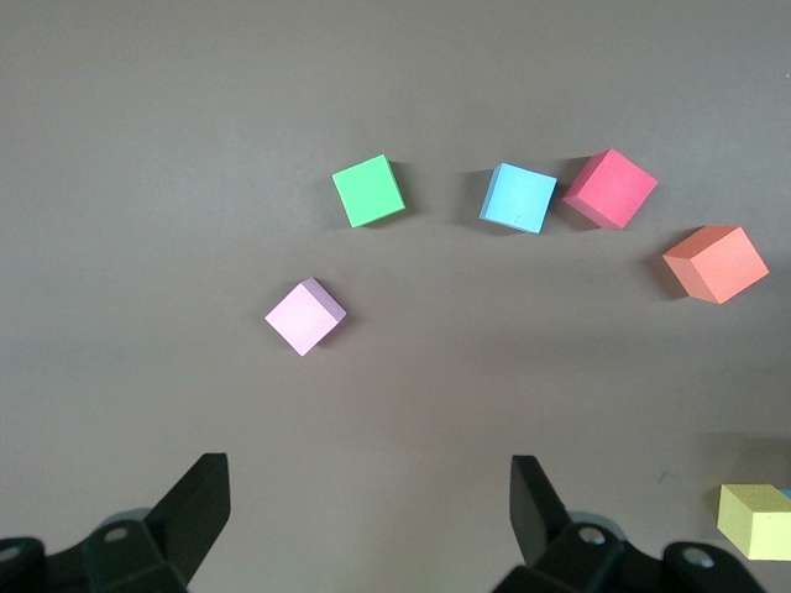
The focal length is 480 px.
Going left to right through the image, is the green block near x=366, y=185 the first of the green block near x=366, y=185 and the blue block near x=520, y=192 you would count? yes
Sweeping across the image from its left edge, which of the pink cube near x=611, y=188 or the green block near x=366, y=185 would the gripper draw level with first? the green block
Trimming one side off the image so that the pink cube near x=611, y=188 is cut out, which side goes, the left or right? right
